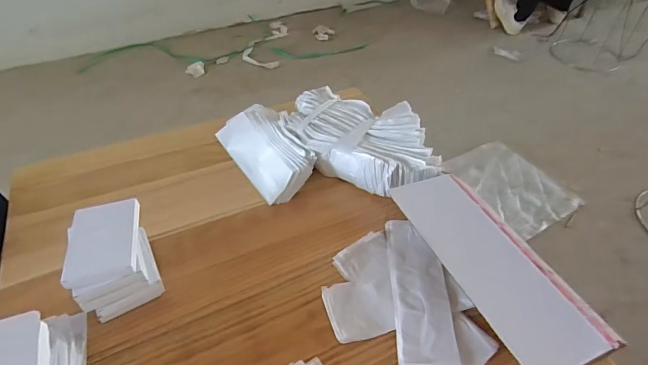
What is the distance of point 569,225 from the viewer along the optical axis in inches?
54.25

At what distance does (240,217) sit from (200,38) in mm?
2110

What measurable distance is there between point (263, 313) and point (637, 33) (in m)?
2.604

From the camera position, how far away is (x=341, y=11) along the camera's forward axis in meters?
2.428

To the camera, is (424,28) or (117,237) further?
(424,28)

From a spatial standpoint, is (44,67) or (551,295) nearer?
(551,295)

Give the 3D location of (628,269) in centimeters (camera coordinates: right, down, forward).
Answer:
(99.4, 28.3, 131.0)

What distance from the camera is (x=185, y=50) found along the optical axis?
97.21 inches

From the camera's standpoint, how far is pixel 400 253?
2.195 feet

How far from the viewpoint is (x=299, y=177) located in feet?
2.453

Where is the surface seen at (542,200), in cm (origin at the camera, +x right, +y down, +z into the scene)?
(78.3, 6.4, 144.0)

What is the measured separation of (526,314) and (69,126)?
2422 millimetres

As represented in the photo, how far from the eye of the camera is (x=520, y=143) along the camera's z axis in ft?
7.085

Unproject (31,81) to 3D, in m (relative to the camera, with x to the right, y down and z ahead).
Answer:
(-1.525, -0.527, 2.094)

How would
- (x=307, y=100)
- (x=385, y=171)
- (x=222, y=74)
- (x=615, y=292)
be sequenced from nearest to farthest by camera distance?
(x=385, y=171), (x=307, y=100), (x=615, y=292), (x=222, y=74)

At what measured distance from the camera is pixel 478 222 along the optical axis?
0.582m

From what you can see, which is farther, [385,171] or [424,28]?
[424,28]

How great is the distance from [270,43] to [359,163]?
72.41 inches

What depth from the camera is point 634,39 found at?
2.147m

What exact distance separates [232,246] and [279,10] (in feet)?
7.481

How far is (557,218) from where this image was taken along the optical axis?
140.7 cm

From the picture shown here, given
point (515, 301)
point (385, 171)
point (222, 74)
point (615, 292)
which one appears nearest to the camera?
point (515, 301)

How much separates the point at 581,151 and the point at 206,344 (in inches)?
76.42
